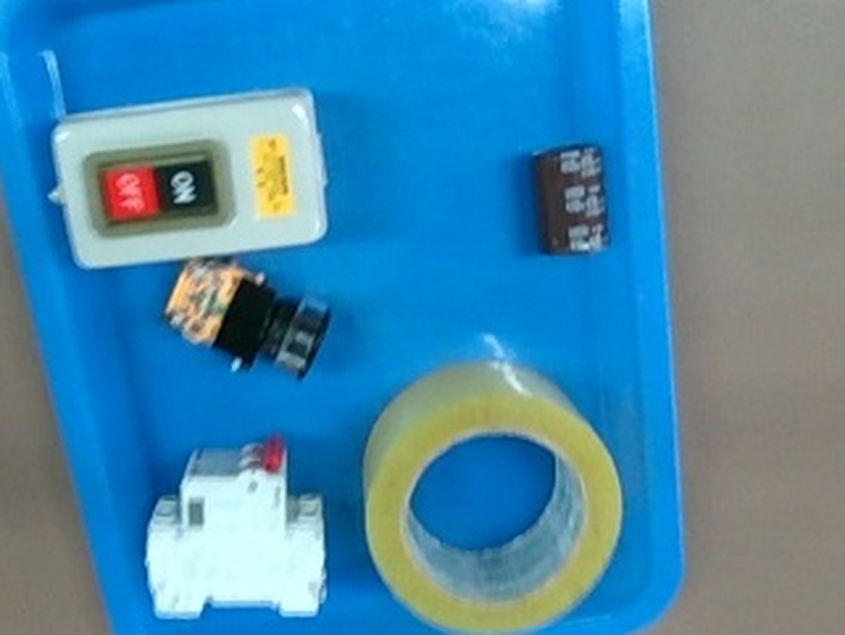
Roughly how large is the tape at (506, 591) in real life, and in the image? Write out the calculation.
Real size ≈ 12.0 cm
Edge pixels: (493, 362), (493, 633)
Size in the image = 633 − 362 = 271 px
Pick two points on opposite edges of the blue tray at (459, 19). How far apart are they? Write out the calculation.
Real size ≈ 26.1 cm
Edge pixels: (41, 334), (660, 240)
Size in the image = √((660 − 41)² + (334 − 240)²) = 626 px
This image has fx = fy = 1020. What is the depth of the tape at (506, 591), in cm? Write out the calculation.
Distance = focal length × real size / size in the image = 1020 × 12.0 / 271 = 45.2 cm
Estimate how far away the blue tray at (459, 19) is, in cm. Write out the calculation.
Distance = focal length × real size / size in the image = 1020 × 26.1 / 626 = 42.5 cm
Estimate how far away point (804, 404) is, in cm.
47.0
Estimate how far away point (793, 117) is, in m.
0.429
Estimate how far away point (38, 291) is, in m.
0.425
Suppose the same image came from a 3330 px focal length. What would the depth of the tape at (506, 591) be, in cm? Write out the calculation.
Distance = focal length × real size / size in the image = 3330 × 12.0 / 271 = 147.5 cm
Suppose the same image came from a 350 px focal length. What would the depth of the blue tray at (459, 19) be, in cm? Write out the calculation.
Distance = focal length × real size / size in the image = 350 × 26.1 / 626 = 14.6 cm
